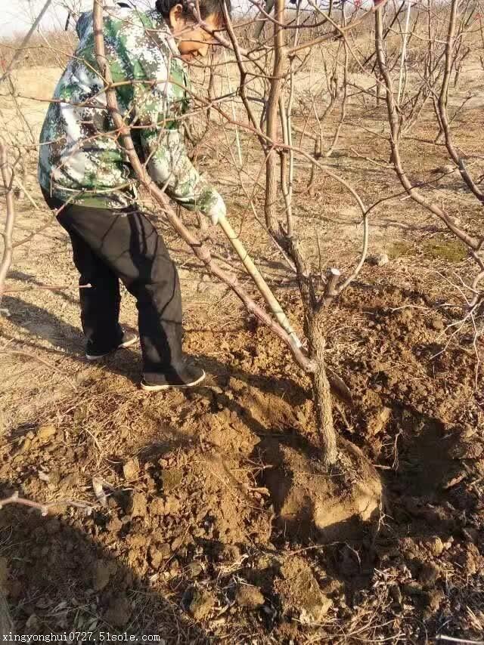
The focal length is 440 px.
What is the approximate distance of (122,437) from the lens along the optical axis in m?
2.27

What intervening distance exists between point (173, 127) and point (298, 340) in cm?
102

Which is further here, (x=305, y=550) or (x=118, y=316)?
(x=118, y=316)

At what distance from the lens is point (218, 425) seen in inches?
87.7

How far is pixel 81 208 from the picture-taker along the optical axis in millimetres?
1995

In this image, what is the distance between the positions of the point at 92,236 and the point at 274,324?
996 mm

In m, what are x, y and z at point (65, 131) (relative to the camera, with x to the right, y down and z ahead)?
(-0.73, -0.79, 1.82)

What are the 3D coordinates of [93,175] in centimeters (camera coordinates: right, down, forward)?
(-64, -63, 190)

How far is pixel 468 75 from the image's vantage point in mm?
11492

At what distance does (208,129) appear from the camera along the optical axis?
2193mm

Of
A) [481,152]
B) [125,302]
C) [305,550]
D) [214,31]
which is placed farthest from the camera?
[481,152]

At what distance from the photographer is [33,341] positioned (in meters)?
3.04

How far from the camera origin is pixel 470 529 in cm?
175

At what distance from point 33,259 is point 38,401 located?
1932 millimetres

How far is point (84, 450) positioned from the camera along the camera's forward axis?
2.21 m

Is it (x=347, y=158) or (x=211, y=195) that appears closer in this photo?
(x=211, y=195)

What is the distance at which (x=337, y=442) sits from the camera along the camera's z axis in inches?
86.3

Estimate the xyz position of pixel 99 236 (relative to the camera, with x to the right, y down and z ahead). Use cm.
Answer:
(-67, -40, 206)

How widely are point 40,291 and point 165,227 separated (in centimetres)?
150

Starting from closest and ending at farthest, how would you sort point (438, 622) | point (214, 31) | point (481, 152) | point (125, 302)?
point (214, 31)
point (438, 622)
point (125, 302)
point (481, 152)

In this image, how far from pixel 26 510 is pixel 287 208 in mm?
1731

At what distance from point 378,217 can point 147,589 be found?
12.5ft

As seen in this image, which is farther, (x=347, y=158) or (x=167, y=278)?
(x=347, y=158)
